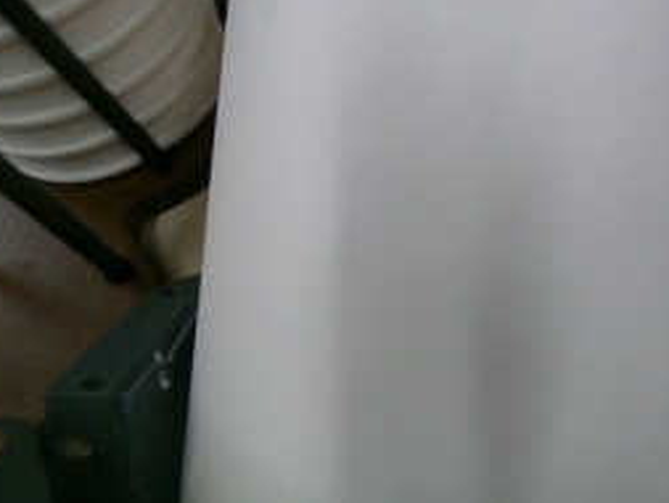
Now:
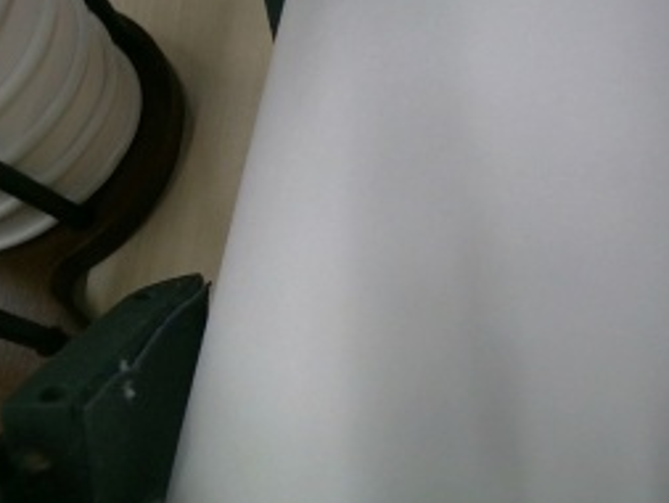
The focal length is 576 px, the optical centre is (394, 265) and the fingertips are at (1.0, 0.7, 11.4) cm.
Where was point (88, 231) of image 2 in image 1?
[165, 176]
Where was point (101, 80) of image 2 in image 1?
[204, 37]
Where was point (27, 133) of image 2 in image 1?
[139, 69]
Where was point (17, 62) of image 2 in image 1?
[143, 3]
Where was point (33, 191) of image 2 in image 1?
[129, 127]
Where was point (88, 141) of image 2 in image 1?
[185, 89]
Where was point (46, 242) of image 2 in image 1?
[125, 180]
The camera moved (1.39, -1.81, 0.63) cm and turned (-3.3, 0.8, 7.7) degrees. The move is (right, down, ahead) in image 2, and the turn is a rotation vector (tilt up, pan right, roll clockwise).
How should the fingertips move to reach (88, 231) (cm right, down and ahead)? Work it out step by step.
In image 1: (165, 176)
Lens distortion: small
Corrected for the turn = (165, 176) rotated by (3.3, -0.8, -7.7) degrees = (141, 174)
Shift in y = 174 − 231 = -57 px
Pixels from centre = 174 − 265 = -91 px
Depth = (focal length × move down − pixels from centre × move ahead) / shift = (576 × (-1.81) − (-91) × 0.63) / (-57) = (-1042.56 − (-57.33)) / (-57) = -985.23 / (-57) = 17.3 cm
Right of the camera = (x − centre x) × depth / focal length = (88 − 394) × 17.3 / 576 = -9.2 cm
Down from the camera = (y − centre y) × depth / focal length = (231 − 265) × 17.3 / 576 = -1.0 cm
Offset = (right, down, depth) − fingertips = (-9.2, -1.0, 17.3) − (1.0, 0.7, 11.4) = (-10.2, -1.7, 5.9) cm
Between the fingers? no
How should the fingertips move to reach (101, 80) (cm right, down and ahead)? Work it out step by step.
In image 1: (204, 37)
Lens distortion: small
Corrected for the turn = (204, 37) rotated by (3.3, -0.8, -7.7) degrees = (158, 26)
Shift in x = 158 − 101 = 57 px
Pixels from centre = 158 − 394 = -236 px
Depth = (focal length × move right − pixels from centre × move ahead) / shift = (576 × 1.39 − (-236) × 0.63) / 57 = (800.64 − (-148.68)) / 57 = 949.32 / 57 = 16.7 cm
Right of the camera = (x − centre x) × depth / focal length = (101 − 394) × 16.7 / 576 = -8.5 cm
Down from the camera = (y − centre y) × depth / focal length = (80 − 265) × 16.7 / 576 = -5.4 cm
Offset = (right, down, depth) − fingertips = (-8.5, -5.4, 16.7) − (1.0, 0.7, 11.4) = (-9.5, -6.1, 5.3) cm
Between the fingers? no
